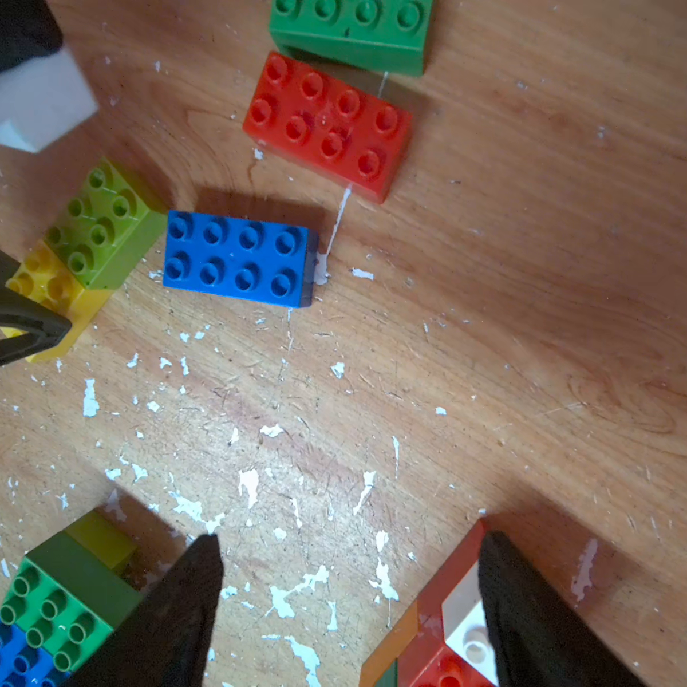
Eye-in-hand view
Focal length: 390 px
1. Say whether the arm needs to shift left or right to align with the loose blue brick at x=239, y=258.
Left
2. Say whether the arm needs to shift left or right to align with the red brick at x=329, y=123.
Left
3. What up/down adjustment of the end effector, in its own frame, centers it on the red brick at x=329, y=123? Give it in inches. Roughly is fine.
Up by 4 inches
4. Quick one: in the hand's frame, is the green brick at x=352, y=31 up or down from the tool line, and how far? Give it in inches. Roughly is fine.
Up by 5 inches
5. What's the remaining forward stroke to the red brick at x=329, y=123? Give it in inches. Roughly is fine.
About 4 inches
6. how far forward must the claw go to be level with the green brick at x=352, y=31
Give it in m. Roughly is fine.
About 0.12 meters
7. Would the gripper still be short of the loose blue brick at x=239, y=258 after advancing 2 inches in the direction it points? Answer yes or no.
Yes
